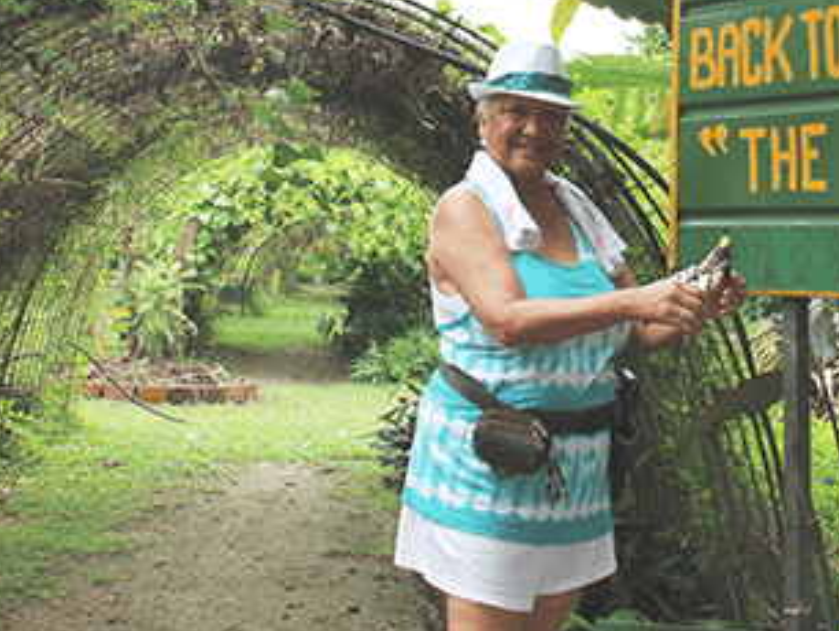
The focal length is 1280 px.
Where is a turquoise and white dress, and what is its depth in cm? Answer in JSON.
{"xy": [566, 374], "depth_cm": 244.9}
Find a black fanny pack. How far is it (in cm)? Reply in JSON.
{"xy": [525, 432], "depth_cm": 233.6}
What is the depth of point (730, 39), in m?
2.400
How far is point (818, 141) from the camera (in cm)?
224.0
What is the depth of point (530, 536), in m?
2.402
